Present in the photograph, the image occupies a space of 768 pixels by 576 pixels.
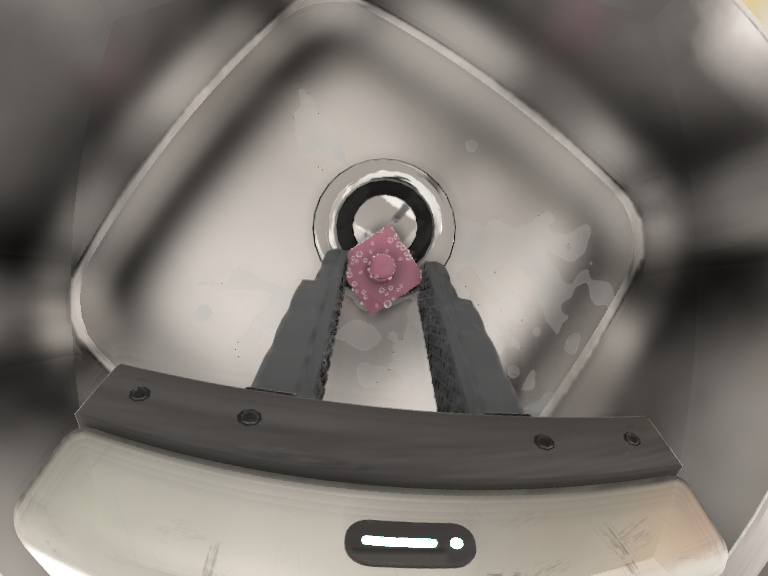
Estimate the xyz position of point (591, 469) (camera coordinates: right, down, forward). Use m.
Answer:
(0.041, 0.036, 0.066)

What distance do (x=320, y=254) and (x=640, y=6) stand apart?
23.2 cm

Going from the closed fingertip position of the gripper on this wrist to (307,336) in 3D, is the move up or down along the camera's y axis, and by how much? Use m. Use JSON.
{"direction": "down", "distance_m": 0.021}

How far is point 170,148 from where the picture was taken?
0.797 feet

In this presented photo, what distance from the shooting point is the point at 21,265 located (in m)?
0.178

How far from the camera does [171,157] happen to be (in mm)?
243

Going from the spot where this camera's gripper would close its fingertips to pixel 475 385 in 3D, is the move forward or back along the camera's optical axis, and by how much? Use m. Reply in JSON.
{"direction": "back", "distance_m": 0.101}

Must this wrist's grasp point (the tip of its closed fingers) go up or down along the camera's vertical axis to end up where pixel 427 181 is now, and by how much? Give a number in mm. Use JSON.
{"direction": "up", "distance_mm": 63}

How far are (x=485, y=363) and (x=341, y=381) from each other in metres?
0.144

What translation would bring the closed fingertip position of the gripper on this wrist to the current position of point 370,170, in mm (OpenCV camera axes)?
(-9, -70, 41)

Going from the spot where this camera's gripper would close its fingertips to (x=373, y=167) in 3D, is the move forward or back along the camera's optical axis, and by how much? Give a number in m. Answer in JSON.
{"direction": "forward", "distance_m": 0.041}

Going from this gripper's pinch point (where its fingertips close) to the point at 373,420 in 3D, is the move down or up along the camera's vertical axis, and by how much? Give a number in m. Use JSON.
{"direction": "down", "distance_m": 0.032}

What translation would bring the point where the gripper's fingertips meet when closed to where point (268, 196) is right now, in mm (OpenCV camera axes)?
(-75, -53, 38)

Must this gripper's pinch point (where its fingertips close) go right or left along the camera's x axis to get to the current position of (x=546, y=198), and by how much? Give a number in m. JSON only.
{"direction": "right", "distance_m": 0.114}

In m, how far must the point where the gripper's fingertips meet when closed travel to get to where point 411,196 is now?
0.070

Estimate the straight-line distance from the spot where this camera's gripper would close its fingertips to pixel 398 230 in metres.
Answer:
0.050

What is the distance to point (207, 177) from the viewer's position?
0.244m

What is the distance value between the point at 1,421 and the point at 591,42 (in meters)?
0.372

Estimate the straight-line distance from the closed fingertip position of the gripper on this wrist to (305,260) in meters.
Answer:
0.063

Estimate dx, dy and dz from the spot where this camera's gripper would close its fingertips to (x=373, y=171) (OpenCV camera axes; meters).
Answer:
(-0.007, -0.069, 0.041)
